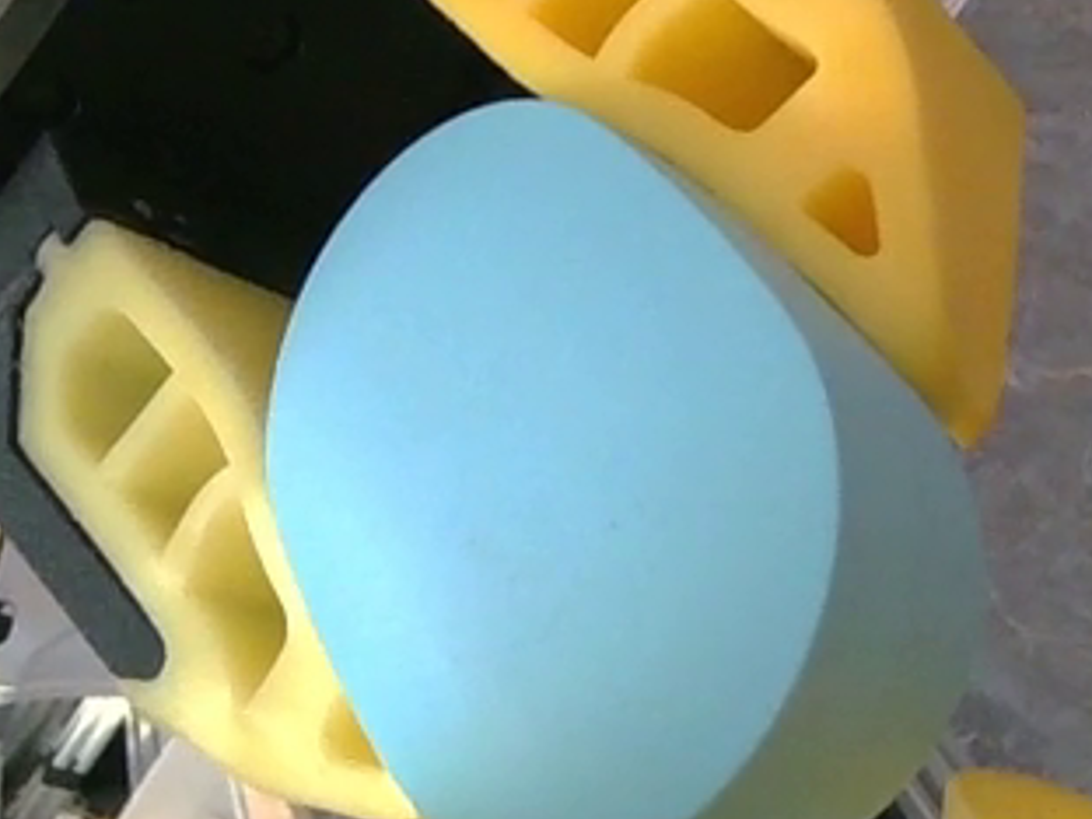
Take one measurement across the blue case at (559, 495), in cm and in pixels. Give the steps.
Physical size ~ 5.3 cm
Endpoints: (320, 255), (874, 810)
Apparent size = sqrt((874 - 320)**2 + (810 - 255)**2) = 784 px
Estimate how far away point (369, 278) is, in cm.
9.3
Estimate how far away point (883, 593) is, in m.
0.077
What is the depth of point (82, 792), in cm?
122.6
